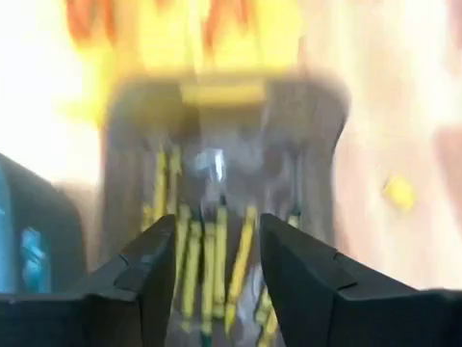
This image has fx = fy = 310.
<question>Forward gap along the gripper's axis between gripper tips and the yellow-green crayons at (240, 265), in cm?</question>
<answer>9.9 cm.</answer>
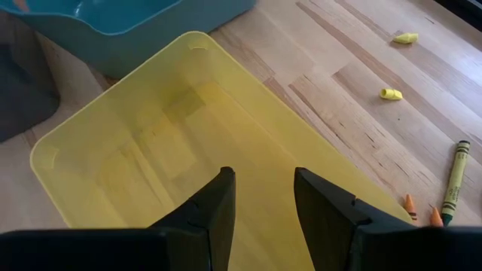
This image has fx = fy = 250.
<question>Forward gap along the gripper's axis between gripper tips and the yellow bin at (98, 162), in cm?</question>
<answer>13.7 cm.</answer>
